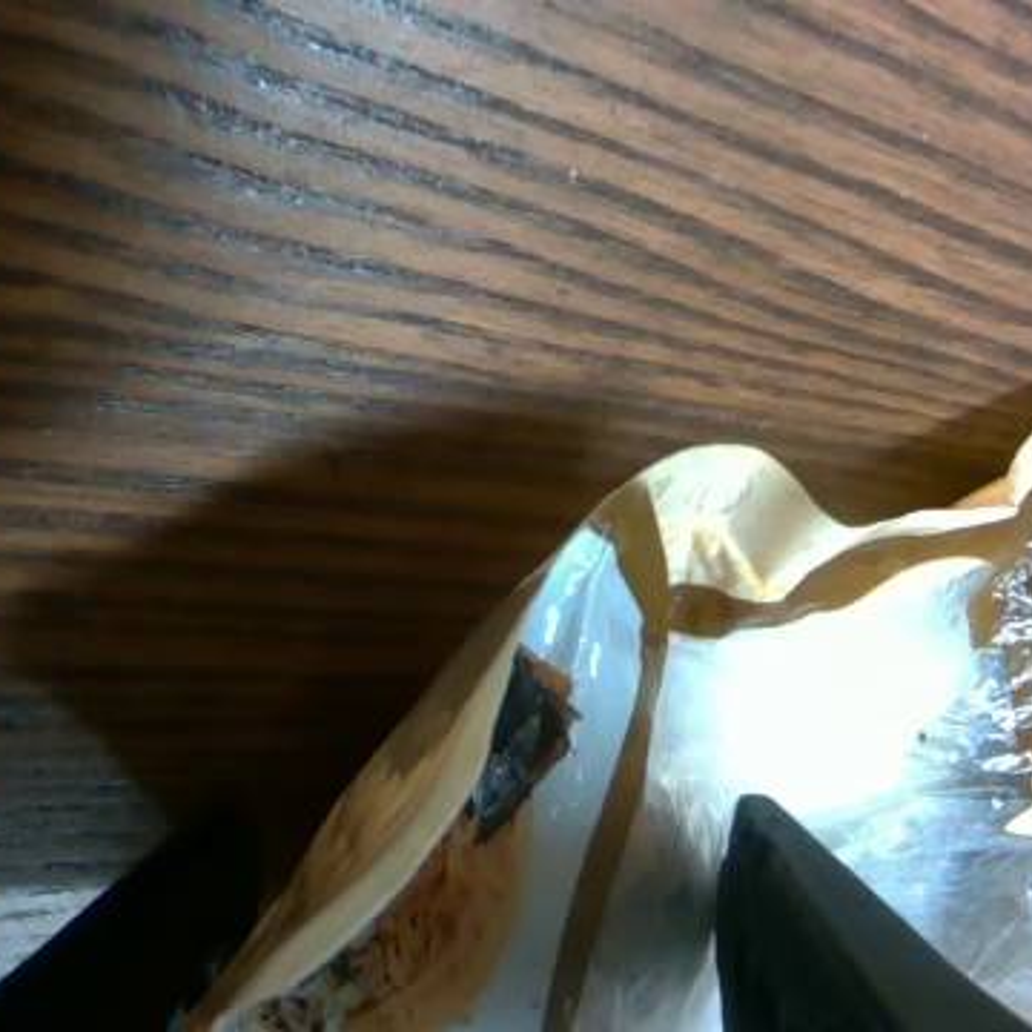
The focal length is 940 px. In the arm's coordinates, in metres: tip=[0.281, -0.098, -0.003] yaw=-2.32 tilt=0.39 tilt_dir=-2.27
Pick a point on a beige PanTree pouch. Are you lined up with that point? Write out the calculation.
Beige PanTree pouch: at (1016, 683)
Where the gripper would land: (457, 848)
Error right in the image ~ 0.074 m
Error up in the image ~ 0.004 m
Image right, in the arm's axes = (cos(yaw), sin(yaw)) = (cos(-2.32), sin(-2.32)) = (-0.681, -0.732)
Image up, in the arm's axes = (-sin(yaw), cos(yaw)) = (0.732, -0.681)
Move = error right * image right + error up * image up = 0.074 * (-0.681, -0.732) + 0.004 * (0.732, -0.681) = (-0.047, -0.057) m
Goal = tip + move = (0.281, -0.098) + (-0.047, -0.057) = (0.234, -0.155) m
Length of the move = sqrt((-0.047)**2 + (-0.057)**2) = 0.074 m
Lined up (within 0.02 m)? 0.074 >= 0.02, so no
